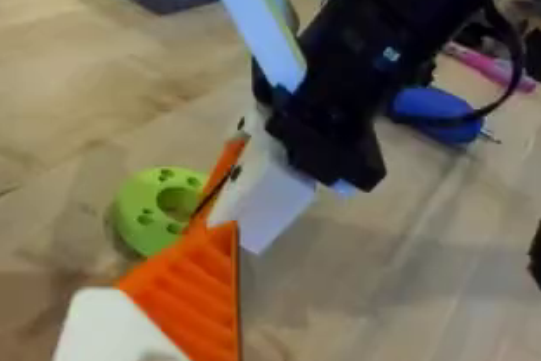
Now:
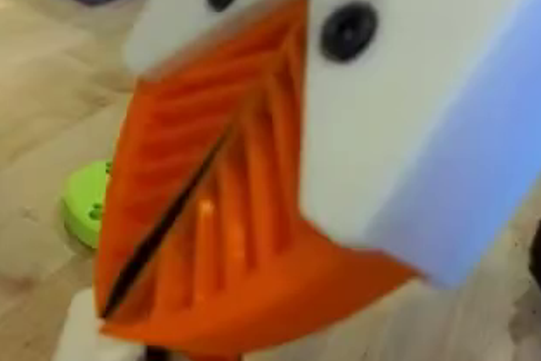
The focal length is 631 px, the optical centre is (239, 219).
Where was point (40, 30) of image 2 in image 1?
[110, 34]
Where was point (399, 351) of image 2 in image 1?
out of view
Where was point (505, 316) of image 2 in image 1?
out of view
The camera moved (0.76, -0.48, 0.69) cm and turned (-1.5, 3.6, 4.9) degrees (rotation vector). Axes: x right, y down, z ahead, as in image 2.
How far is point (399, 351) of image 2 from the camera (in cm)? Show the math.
Same point in image 1: out of view, so can't triangulate
Depth by eye ≈ 39.4 cm
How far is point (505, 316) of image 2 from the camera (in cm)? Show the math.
Same point in image 1: out of view, so can't triangulate
Depth by eye ≈ 44.5 cm
